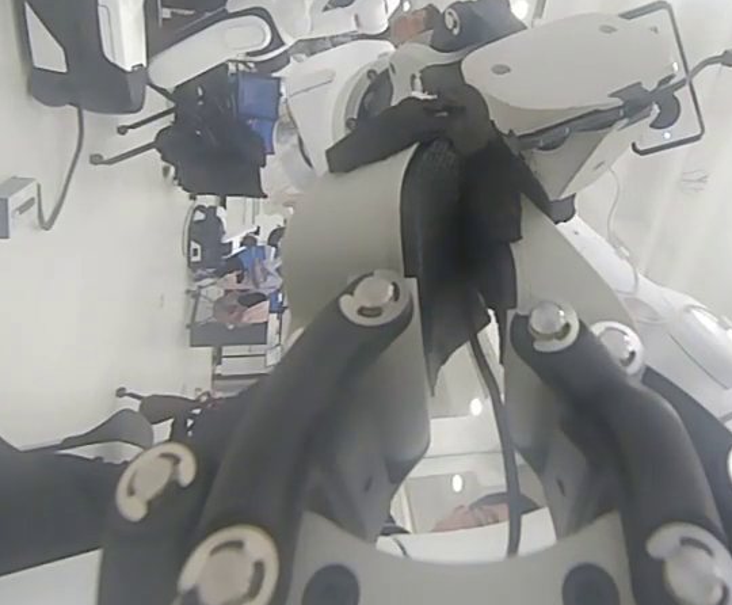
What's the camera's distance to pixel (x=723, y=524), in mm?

About 68 mm.

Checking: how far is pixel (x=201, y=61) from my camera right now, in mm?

The depth is 2192 mm.

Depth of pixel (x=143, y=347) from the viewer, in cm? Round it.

Around 395 cm.

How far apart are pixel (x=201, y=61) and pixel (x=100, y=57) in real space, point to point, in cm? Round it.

Just about 34 cm.

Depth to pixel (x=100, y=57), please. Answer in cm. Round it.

Depth: 197 cm.

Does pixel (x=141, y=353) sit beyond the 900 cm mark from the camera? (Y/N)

N

